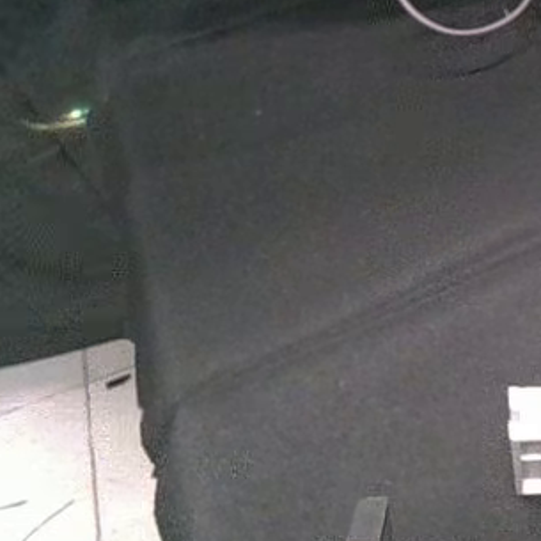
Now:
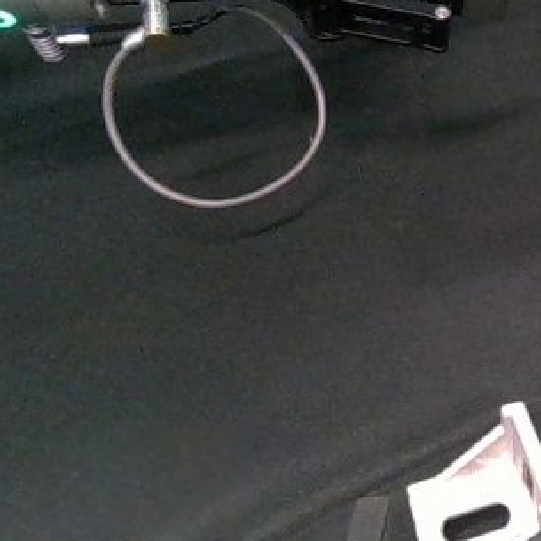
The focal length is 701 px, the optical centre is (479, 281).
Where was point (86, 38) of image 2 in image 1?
out of view
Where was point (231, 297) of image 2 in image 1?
[460, 111]
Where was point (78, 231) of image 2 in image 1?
[329, 69]
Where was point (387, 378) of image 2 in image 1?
out of view
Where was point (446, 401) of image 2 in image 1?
out of view
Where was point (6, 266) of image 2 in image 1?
[277, 90]
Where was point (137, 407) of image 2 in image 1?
[401, 175]
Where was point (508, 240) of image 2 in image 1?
out of view
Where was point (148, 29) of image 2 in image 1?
out of view
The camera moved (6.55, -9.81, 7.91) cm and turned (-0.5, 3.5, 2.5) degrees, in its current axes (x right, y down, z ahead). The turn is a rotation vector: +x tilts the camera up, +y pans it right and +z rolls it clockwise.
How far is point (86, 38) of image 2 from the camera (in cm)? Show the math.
Same point in image 1: out of view, so can't triangulate
Depth by eye ≈ 29.0 cm
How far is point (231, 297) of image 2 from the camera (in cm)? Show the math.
Same point in image 1: (460, 111)
Lens distortion: small
Without the rotation = (460, 111) rotated by (0.5, -3.5, -2.5) degrees = (409, 106)
Disparity in y = 106 − 297 = -191 px
Pixels from centre = 106 − 281 = -175 px
Depth = (focal length × move down − pixels from centre × move ahead) ÷ disparity = (701 × (-9.81) − (-175) × 7.91) ÷ (-191) = (-6876.81 − (-1384.25)) ÷ (-191) = -5492.56 ÷ (-191) = 28.8 cm
